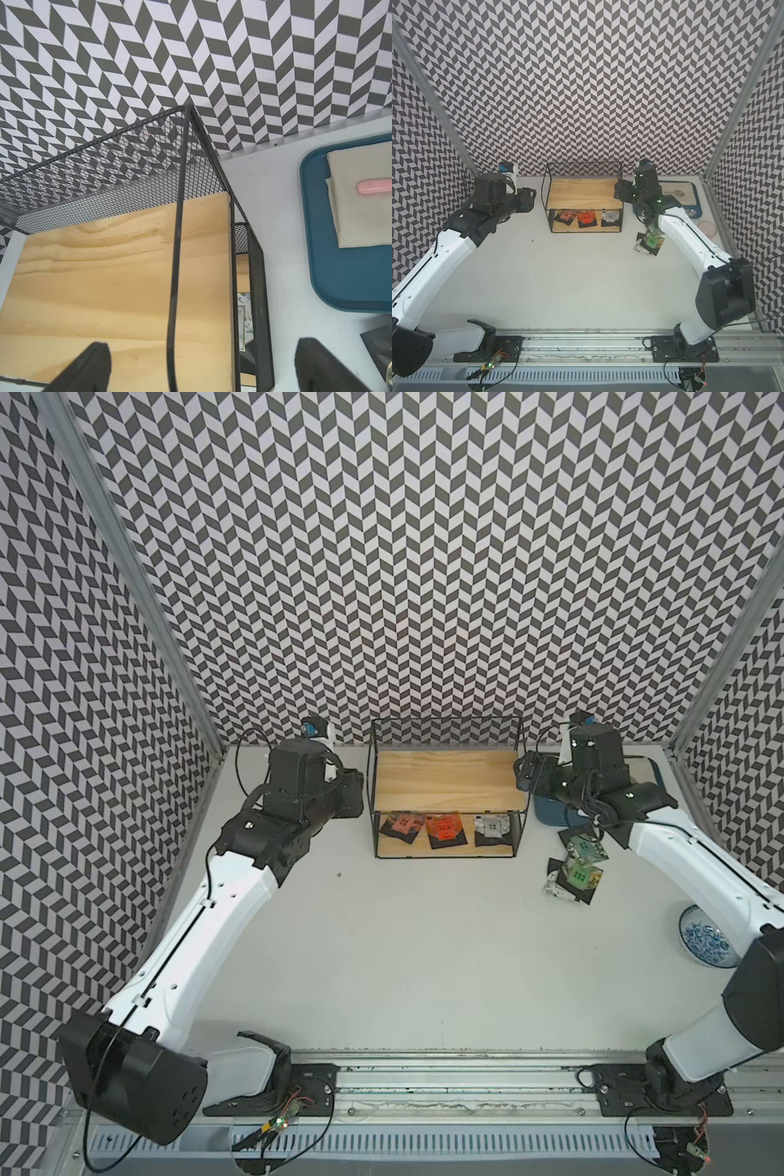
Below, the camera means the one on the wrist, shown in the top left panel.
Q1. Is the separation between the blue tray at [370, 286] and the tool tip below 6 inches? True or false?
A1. false

